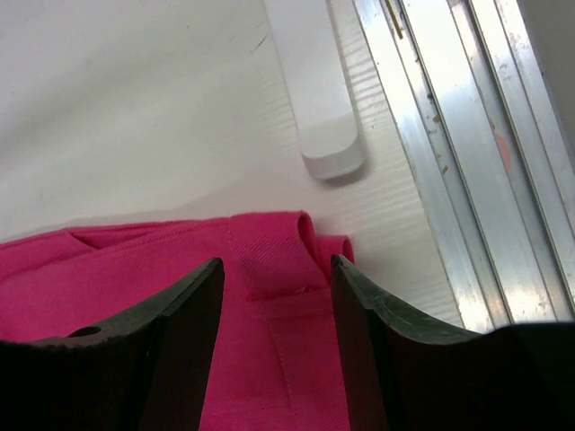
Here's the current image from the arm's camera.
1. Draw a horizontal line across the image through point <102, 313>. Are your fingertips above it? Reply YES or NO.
YES
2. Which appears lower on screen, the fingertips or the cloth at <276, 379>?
the cloth at <276, 379>
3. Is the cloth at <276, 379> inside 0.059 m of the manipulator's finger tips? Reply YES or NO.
NO
